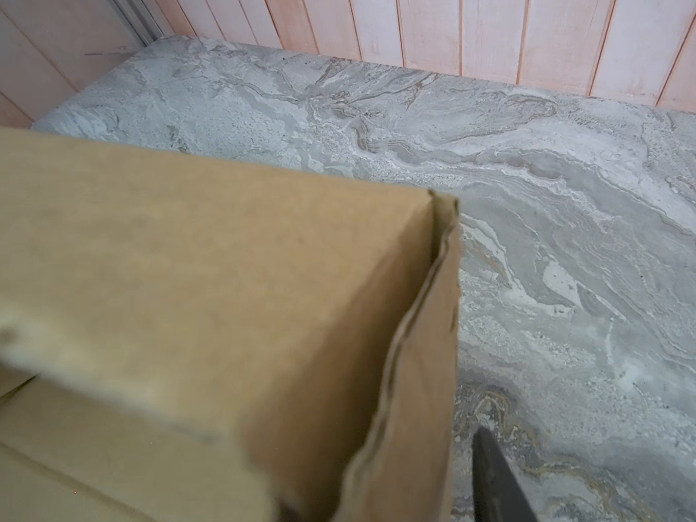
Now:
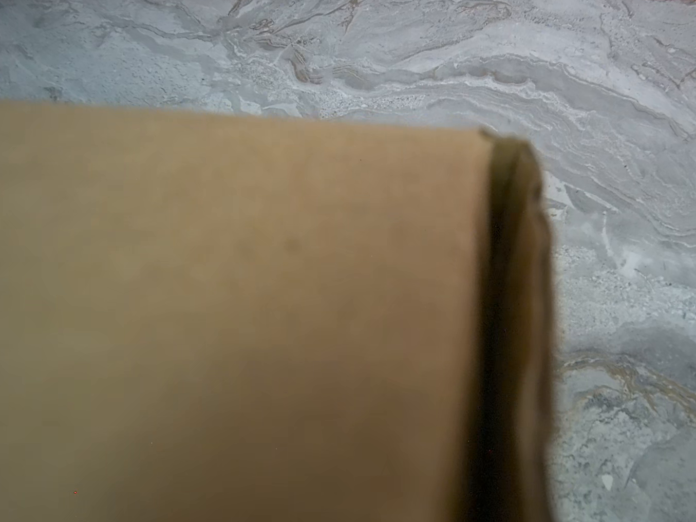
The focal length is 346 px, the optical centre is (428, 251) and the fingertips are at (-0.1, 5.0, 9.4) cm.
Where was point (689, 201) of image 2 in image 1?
out of view
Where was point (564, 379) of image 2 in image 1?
[541, 480]
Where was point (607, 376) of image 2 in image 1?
[584, 488]
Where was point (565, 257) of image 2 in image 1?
[565, 356]
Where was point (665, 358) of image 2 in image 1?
[648, 485]
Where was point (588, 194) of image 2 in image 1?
[599, 297]
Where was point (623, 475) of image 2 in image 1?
out of view
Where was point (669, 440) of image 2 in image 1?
out of view
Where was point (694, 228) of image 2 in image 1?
out of view
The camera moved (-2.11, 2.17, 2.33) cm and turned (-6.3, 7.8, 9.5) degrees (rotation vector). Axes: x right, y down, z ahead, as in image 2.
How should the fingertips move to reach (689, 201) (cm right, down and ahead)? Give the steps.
Match in image 1: out of view, so can't triangulate
Depth ≈ 22.4 cm
Right of the camera ≈ 17.0 cm
Down from the camera ≈ -3.0 cm
From the fingertips = (right, down, depth) − fingertips = (17.0, -3.0, 22.4) − (-0.1, 5.0, 9.4) = (17.1, -8.0, 13.0) cm
Is that point where the fingertips would close? no
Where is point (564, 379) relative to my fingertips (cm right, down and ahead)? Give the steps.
Match in image 1: (541, 480)
Lens distortion: small
Without the rotation = (541, 480) rotated by (6.3, -7.8, -9.5) degrees = (515, 406)
Disparity in x = 515 − 564 = -49 px
Pixels from centre = 515 − 428 = 87 px
Depth = (focal length × move right − pixels from centre × move ahead) / disparity = (346 × (-2.11) − 87 × 2.33) / (-49) = (-730.06 − 202.71) / (-49) = -932.77 / (-49) = 19.0 cm
Right of the camera ≈ 7.5 cm
Down from the camera ≈ 6.6 cm
From the fingertips = (right, down, depth) − fingertips = (7.5, 6.6, 19.0) − (-0.1, 5.0, 9.4) = (7.6, 1.6, 9.6) cm
Is that point where the fingertips would close? no
